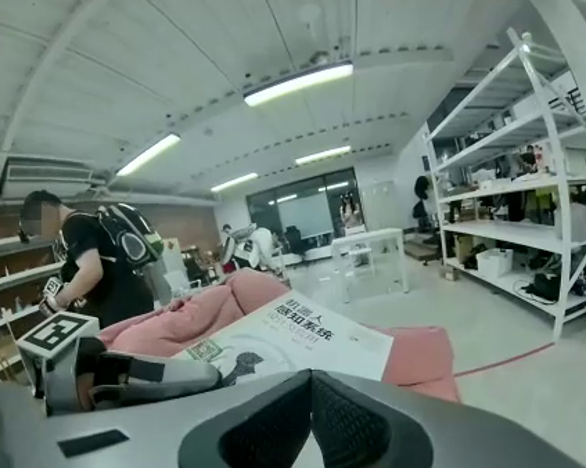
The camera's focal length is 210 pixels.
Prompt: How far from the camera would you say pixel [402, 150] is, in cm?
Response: 489.4 centimetres

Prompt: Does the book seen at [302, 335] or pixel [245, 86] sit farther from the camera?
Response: pixel [245, 86]

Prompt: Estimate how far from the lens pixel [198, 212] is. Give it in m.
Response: 5.460 metres

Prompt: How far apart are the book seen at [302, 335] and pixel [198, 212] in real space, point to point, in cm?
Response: 584.3 centimetres

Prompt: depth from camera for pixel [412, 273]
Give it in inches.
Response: 105.4 inches

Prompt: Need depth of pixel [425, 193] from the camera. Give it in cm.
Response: 475.7 centimetres

